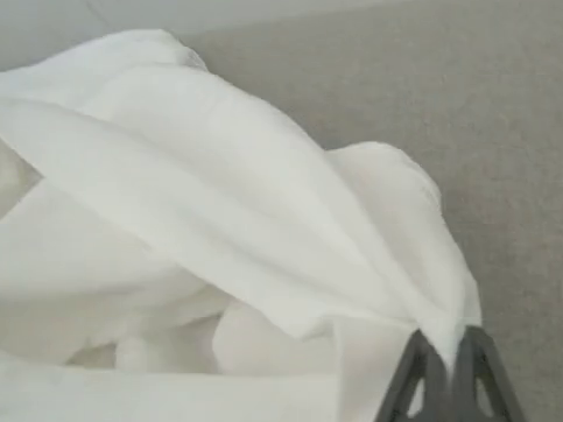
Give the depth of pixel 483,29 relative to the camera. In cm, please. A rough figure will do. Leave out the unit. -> 34
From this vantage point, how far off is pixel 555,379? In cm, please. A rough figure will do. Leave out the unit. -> 16
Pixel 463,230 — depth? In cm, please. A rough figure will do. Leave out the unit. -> 22
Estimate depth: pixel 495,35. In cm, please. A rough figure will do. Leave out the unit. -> 33
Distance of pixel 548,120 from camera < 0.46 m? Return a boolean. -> True
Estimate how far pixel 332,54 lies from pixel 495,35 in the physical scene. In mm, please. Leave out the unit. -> 98
